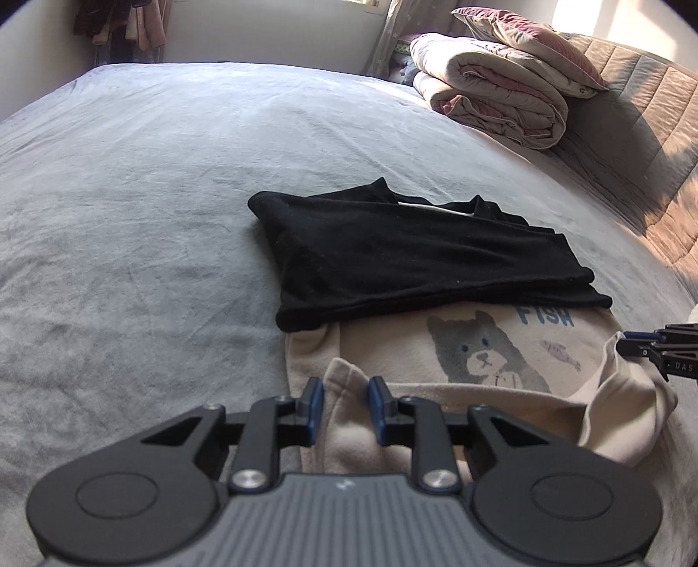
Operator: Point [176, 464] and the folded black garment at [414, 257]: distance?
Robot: 24.6 cm.
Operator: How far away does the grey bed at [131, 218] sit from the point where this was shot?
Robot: 24.7 cm.
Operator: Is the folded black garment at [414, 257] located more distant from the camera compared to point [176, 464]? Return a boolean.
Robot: True
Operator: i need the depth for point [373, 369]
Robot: 19.5 cm.
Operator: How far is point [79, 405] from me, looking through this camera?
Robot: 13.3 cm.
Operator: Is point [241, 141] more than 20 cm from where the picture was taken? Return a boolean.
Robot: True
